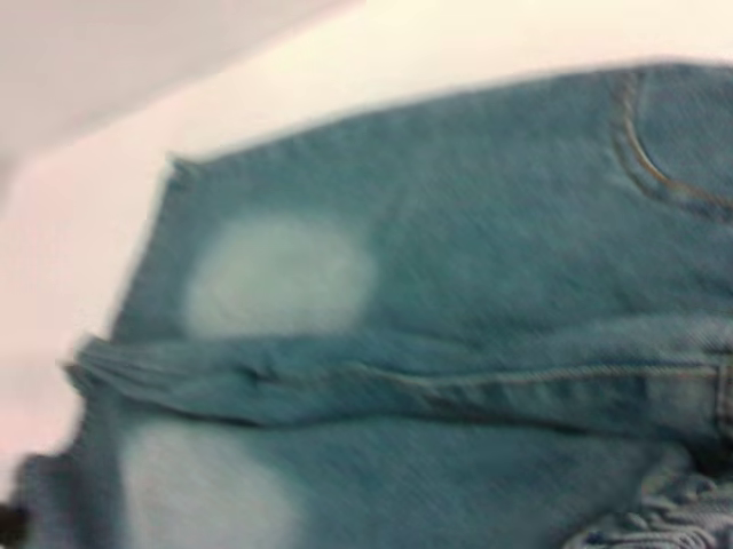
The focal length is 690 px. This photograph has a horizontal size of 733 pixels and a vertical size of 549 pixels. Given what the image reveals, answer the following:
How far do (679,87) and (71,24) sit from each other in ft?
1.532

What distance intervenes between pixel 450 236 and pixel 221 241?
0.196 m

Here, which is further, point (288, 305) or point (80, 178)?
point (80, 178)

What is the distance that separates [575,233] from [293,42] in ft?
1.056

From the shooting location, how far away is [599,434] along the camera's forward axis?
0.869 ft

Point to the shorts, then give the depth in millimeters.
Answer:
(459,287), 335 millimeters

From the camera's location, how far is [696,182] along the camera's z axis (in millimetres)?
277

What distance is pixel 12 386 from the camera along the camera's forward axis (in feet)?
1.966

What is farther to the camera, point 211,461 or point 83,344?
point 83,344

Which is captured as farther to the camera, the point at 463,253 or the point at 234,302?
the point at 234,302

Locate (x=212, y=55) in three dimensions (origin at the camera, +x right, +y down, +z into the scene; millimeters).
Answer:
(-133, -181, 573)

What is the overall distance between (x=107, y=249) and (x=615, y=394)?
465mm

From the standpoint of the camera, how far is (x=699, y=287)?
0.261m

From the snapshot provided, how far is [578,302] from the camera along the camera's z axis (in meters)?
0.291

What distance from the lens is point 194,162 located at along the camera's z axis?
0.550 metres

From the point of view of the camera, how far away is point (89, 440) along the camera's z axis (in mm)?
474

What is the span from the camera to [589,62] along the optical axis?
1.151 ft

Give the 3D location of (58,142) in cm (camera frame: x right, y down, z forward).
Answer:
(-33.9, -14.4, 75.3)
